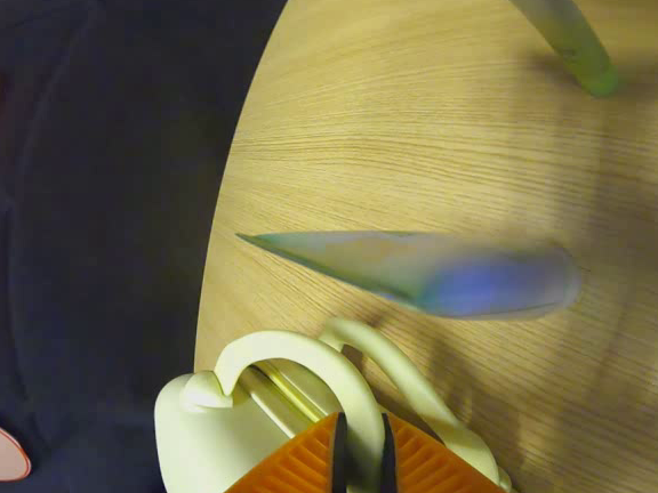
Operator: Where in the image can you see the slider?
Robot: The camera can't see the slider from here.
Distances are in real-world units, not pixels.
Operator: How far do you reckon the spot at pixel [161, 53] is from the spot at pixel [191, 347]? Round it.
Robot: Roughly 57 centimetres.
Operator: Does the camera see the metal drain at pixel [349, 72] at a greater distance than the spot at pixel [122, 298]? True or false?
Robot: I can't find the metal drain in this picture.
